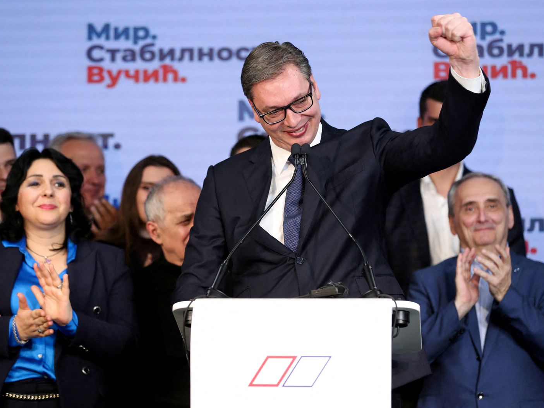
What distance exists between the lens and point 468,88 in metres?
4.04

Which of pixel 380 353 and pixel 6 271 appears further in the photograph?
pixel 6 271

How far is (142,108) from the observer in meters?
9.12

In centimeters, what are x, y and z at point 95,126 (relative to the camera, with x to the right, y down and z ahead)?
(-104, -46, 910)

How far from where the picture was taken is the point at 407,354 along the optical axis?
4508mm

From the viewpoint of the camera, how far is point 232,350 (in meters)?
3.52

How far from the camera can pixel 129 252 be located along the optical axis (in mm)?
8475

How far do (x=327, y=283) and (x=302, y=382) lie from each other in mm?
790

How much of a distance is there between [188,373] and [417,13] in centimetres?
307

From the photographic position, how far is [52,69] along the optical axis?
924 centimetres

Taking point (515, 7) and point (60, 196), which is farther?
point (515, 7)

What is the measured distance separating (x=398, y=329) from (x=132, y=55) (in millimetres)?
5643

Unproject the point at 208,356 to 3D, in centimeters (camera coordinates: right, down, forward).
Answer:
(-15, 35, 356)

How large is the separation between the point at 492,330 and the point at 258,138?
6.93ft

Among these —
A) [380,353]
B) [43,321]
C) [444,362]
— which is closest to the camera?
[380,353]

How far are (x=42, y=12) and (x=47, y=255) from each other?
9.69 ft

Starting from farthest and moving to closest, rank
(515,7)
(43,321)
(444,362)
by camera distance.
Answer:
(515,7), (444,362), (43,321)

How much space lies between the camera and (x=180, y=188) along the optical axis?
791 centimetres

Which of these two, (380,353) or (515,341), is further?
(515,341)

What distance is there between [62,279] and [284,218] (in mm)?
1934

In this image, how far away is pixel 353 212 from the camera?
4.54m

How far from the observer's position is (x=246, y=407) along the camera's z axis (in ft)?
11.4

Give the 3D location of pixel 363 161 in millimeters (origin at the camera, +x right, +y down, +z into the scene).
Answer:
(279, -129, 4672)
